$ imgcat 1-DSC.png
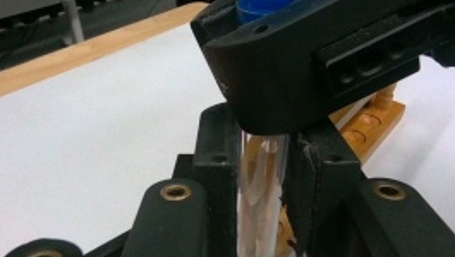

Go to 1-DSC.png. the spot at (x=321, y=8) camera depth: 0.067 m
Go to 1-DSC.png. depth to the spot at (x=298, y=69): 0.068 m
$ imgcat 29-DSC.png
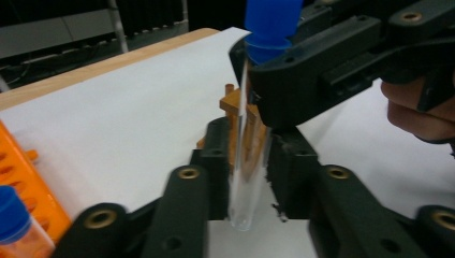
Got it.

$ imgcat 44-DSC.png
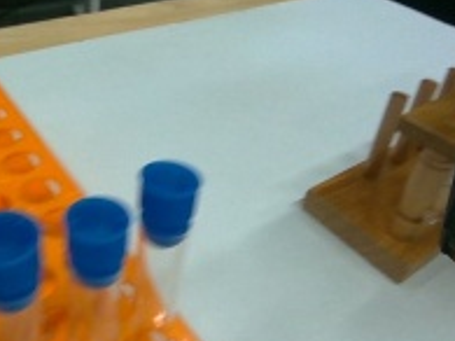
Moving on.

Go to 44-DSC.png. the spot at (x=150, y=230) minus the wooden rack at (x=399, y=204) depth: -0.151 m
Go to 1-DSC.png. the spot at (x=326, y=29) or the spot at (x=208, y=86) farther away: the spot at (x=208, y=86)
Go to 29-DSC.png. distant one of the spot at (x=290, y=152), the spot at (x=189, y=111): the spot at (x=189, y=111)
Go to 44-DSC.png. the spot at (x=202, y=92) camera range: 0.405 m
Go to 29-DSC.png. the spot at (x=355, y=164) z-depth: 0.268 m
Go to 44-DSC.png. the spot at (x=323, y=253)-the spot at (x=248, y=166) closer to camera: the spot at (x=323, y=253)
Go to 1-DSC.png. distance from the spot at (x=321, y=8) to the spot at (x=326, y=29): 0.004 m
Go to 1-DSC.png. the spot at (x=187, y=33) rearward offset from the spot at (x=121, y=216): 0.241 m
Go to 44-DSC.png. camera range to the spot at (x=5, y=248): 0.105 m
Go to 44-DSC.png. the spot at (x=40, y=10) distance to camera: 1.917 m
